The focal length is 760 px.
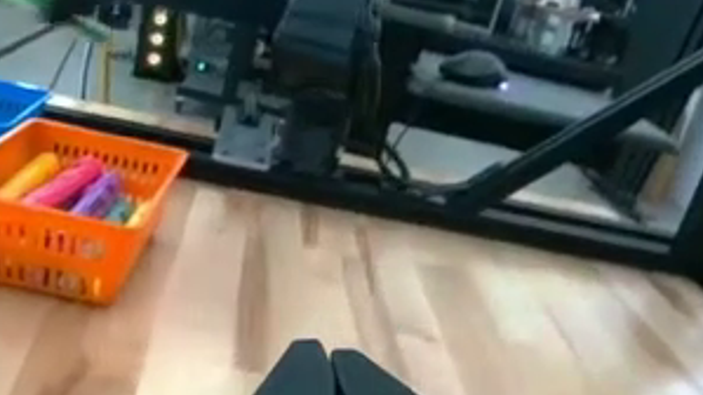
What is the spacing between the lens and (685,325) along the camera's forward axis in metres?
0.60

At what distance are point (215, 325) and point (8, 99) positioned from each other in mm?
286

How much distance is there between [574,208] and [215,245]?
0.40m

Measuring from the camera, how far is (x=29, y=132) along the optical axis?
1.617ft

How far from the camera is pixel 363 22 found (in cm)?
62.1

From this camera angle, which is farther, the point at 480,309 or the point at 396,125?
the point at 396,125

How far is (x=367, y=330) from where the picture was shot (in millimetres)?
467

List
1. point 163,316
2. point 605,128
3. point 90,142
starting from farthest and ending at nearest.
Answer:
point 605,128 → point 90,142 → point 163,316

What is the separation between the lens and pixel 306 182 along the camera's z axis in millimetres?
653

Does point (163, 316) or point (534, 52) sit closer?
point (163, 316)

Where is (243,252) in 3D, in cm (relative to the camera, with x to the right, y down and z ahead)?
(-7.6, 3.9, 52.6)

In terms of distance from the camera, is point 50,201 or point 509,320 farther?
point 509,320

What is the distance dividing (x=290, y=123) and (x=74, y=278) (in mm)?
291

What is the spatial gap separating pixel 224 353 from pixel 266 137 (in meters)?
0.35

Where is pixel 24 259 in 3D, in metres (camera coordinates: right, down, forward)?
(-0.176, 0.033, 0.392)

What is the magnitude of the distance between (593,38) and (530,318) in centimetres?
411.3

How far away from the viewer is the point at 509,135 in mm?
1007

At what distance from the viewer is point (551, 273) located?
2.109 feet

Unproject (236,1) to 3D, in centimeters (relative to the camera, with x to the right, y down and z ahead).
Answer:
(-14.0, -23.3, 91.6)

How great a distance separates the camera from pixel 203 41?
346.1cm

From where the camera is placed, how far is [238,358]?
0.40 meters

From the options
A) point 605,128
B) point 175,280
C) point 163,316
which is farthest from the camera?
point 605,128

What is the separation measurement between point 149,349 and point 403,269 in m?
0.23
